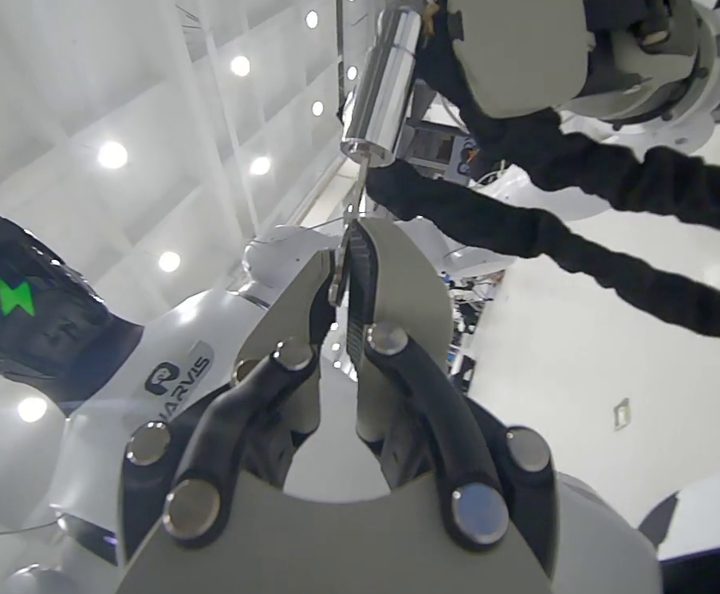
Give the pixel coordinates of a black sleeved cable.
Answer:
[653,185]

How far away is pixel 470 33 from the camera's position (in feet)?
0.338

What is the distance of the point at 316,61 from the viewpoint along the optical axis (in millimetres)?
5076

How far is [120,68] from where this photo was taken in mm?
2733

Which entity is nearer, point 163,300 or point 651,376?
point 651,376

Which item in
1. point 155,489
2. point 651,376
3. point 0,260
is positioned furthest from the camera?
point 651,376

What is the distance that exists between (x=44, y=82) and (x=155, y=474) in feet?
11.409

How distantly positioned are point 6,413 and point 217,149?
9.665ft

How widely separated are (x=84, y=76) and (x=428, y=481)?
3.633m

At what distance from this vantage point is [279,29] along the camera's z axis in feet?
14.126

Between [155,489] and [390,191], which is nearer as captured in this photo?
[155,489]

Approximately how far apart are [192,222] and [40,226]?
4.786 feet

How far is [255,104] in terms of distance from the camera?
4312mm

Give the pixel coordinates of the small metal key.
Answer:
(339, 279)

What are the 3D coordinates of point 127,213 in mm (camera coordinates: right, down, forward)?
(-2114, -742, 3286)

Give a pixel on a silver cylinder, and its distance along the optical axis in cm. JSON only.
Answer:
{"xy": [379, 80], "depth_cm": 11.0}

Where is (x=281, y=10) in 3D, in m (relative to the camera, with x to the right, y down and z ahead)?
(-0.981, -3.516, 4.202)

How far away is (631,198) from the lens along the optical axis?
13.5cm

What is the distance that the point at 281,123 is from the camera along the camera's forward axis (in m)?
4.879

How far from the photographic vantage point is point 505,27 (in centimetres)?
10.4
